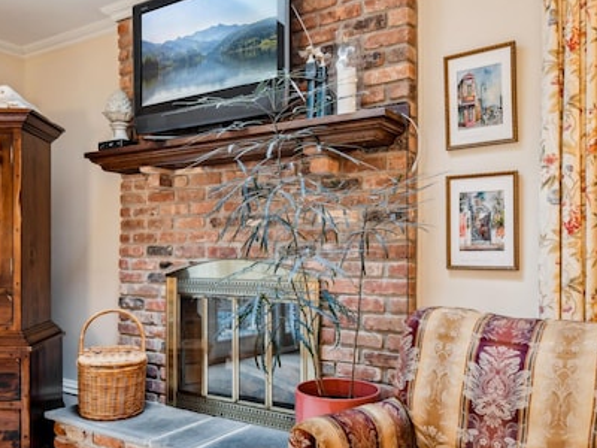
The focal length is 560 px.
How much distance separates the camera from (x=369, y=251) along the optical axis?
2.43m

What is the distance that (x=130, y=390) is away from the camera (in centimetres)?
270

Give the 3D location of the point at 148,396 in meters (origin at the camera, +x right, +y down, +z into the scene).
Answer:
(-0.85, 0.97, 3.06)

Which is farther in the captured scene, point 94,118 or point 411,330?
point 94,118

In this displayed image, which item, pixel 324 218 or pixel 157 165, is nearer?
pixel 324 218

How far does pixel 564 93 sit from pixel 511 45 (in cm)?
32

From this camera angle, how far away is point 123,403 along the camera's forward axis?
2.67 meters

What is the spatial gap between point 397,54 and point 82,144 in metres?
2.19

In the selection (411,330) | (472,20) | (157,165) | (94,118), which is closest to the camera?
(411,330)

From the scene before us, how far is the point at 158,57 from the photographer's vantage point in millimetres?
2948

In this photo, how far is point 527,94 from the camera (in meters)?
2.23

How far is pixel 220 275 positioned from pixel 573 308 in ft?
5.27

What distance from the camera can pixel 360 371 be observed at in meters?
2.43

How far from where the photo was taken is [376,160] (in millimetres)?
2431

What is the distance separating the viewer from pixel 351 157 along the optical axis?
2.42 metres

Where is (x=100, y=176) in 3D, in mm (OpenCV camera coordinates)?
(-1262, -299, 3481)

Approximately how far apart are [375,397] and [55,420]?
5.52ft

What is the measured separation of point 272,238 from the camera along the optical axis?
2.66 meters

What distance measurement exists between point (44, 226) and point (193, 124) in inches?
41.2

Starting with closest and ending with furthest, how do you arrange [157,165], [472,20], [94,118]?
[472,20]
[157,165]
[94,118]

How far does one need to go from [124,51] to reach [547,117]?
91.6 inches

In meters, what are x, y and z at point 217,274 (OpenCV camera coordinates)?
(-0.42, 0.26, 2.86)

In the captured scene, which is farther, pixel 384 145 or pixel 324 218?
pixel 384 145
